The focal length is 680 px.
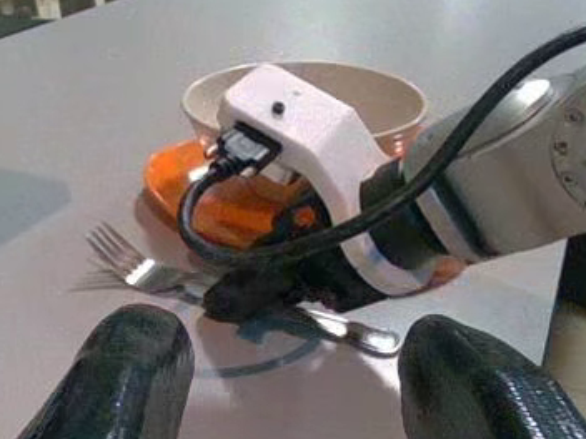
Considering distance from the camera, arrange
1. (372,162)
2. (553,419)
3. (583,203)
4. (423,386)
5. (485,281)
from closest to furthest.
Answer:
(553,419) → (423,386) → (583,203) → (372,162) → (485,281)

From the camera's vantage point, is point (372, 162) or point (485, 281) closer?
point (372, 162)

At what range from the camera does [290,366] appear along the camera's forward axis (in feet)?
0.983

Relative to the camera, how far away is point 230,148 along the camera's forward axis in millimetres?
265

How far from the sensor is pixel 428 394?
9.1 centimetres

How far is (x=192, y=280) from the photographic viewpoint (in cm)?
35.4

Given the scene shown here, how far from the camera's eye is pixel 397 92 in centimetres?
45.3

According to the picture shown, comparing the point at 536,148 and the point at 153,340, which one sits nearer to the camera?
the point at 153,340

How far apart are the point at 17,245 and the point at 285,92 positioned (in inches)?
7.84

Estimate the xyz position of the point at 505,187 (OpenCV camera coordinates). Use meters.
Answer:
(0.072, -0.010, 0.240)

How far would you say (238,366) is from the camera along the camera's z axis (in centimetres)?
29.9

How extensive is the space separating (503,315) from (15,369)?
232 mm

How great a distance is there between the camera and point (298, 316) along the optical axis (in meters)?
0.326

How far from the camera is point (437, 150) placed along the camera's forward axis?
248 mm

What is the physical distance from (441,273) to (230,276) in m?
0.108

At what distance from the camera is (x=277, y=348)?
1.014ft

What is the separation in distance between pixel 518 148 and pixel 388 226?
0.059 m

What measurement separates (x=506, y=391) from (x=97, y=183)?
408 millimetres

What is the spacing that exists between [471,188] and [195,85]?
23.4cm

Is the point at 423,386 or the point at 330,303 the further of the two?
the point at 330,303

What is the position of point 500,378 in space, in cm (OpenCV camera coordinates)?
(2.3, 1.8, 7.5)

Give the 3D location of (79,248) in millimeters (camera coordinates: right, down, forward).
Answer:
(-122, 17, 379)

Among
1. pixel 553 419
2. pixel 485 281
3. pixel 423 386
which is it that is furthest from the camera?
pixel 485 281
